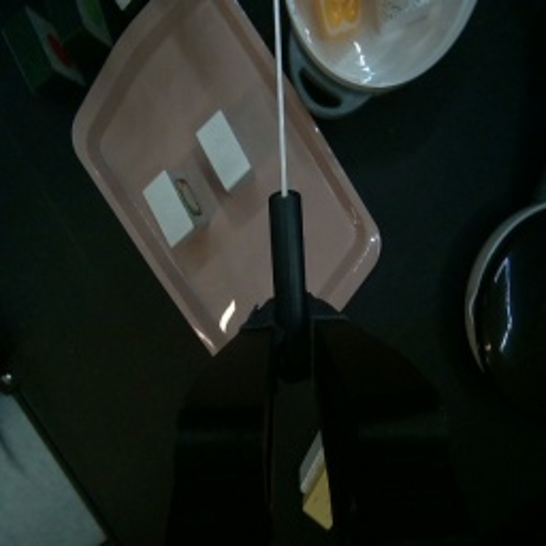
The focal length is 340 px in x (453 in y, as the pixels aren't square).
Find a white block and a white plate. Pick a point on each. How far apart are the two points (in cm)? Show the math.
White block: at (216, 139), depth ≈ 21.6 cm
White plate: at (367, 58), depth ≈ 22.5 cm
Difference across the image ≈ 11.0 cm
Depth difference = 22.5 - 21.6 = 0.9 cm
Straight-line distance = √(difference across the image² + depth difference²) = √(11.0² + 0.9²) = 11.0 cm
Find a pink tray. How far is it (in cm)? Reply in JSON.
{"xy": [180, 62], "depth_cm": 24.8}
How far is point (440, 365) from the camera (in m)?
0.268
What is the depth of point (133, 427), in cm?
28.9
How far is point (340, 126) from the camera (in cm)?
25.1
